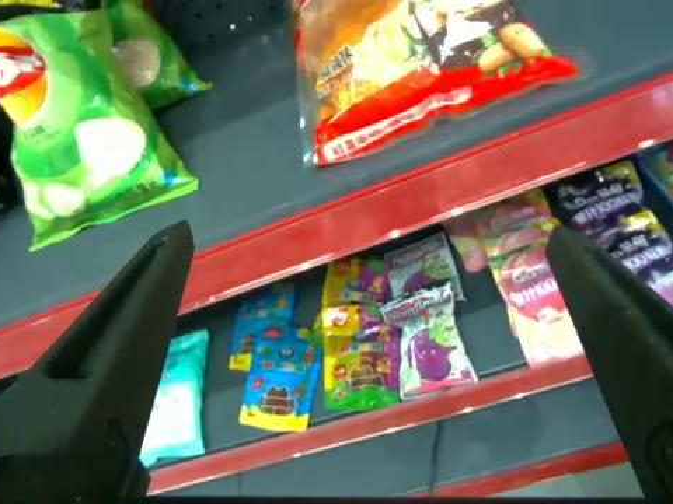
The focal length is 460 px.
By my estimate, the spot at pixel (220,46) is 50.7 centimetres from the camera.
From the lens, the spot at pixel (218,189) is about 36.2 centimetres away.
The camera sees the spot at pixel (212,39) at a depth of 50.6 centimetres.
The range from the camera to the spot at pixel (530,423) is 91.0 centimetres.
